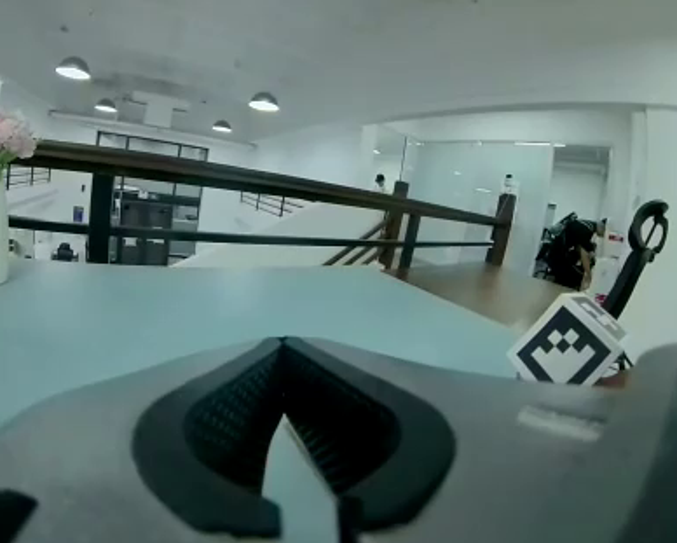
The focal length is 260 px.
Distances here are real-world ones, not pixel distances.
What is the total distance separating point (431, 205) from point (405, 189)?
2.036 metres

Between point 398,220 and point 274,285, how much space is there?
296.3 cm

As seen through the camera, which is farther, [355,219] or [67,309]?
[355,219]

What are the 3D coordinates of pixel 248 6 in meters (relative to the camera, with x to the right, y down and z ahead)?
(-1.022, -3.475, 2.237)

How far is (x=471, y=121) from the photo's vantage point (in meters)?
3.995

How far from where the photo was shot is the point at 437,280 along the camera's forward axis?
123.7 cm

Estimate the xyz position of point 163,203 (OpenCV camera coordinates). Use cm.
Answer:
(-496.9, -180.5, 625.2)

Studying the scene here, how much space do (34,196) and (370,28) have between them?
7548 millimetres

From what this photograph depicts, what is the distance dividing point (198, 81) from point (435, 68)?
15.461ft

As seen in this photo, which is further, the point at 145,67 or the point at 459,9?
the point at 145,67

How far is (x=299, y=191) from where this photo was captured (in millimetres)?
894

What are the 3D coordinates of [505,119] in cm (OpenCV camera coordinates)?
(282.1, -226.0, 362.4)

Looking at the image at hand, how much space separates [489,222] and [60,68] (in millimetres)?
5213

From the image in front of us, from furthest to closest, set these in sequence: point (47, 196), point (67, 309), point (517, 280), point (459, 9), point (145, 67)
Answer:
point (47, 196) → point (145, 67) → point (459, 9) → point (517, 280) → point (67, 309)

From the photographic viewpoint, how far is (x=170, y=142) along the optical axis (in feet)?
16.422

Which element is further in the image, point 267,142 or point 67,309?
point 267,142

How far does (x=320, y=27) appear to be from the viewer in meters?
2.820

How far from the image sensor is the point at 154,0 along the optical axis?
5.663 feet

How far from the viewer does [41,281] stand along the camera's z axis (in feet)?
0.982

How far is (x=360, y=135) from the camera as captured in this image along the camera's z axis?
4010 mm

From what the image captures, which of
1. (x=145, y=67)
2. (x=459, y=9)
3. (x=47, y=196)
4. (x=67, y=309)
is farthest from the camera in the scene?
(x=47, y=196)

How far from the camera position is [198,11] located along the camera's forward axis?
214.8 centimetres

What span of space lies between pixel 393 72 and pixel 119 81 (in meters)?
5.616
